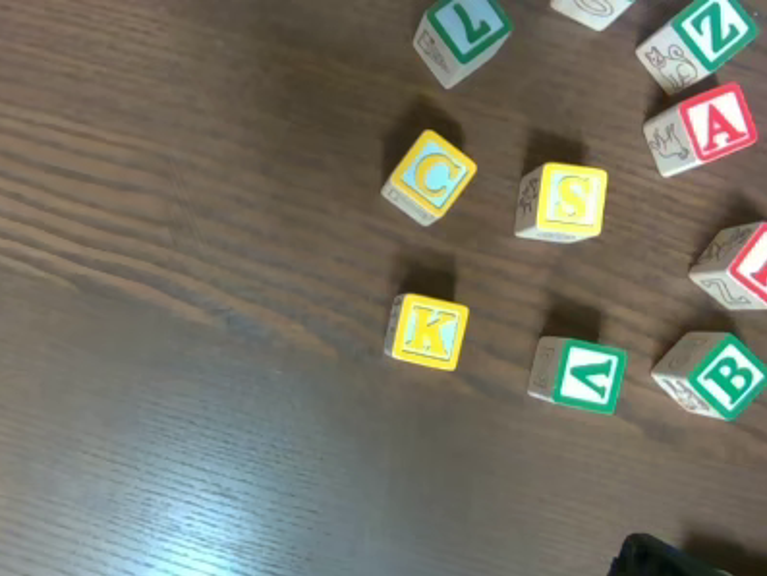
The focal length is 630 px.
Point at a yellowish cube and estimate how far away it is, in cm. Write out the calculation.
Pixel: (427, 327)
Edge pixels: (391, 322), (462, 340)
Span in pixels = √((462 − 391)² + (340 − 322)²) = 73 px
Real span ≈ 3.3 cm
Distance from the camera = focal length × real span / span in pixels = 630 × 3.3 / 73 = 28.5 cm
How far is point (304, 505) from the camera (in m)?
0.320
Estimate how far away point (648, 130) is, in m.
0.306
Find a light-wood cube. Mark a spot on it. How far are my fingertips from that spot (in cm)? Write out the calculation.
Where the fingertips would meet: pixel (289, 570), depth ≈ 9.5 cm
Light-wood cube: pixel (559, 209), depth ≈ 28.3 cm
Ahead = object depth − fingertip depth = 28.3 − 9.5 = 18.8 cm
Right of the fingertips ≈ 12.0 cm
Down from the fingertips ≈ -9.6 cm
Total distance = √(ahead² + right² + down²) = √(18.8² + 12.0² + (-9.6)²) = 24.3 cm
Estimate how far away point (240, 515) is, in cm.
32.1
